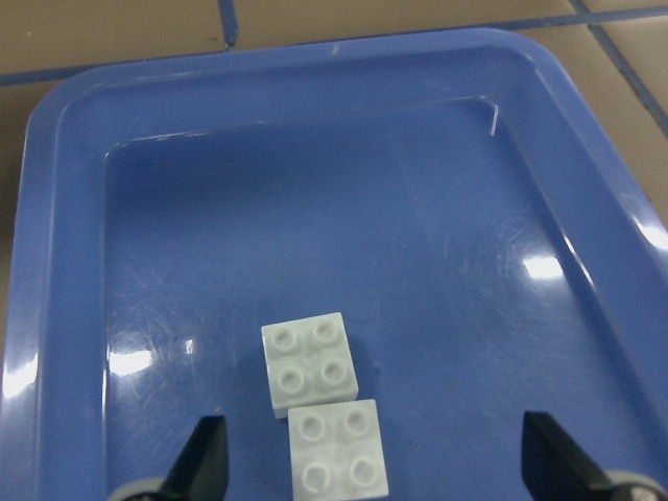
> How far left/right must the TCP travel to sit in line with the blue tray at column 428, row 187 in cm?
The left-right offset of the blue tray with respect to the end effector is 3.5 cm to the right.
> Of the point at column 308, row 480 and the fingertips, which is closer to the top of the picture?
The fingertips are closer to the top edge than the point at column 308, row 480.
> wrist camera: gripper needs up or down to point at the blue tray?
In this camera frame, the fingers aim at the blue tray once they move up.
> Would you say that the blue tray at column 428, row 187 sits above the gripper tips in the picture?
Yes.
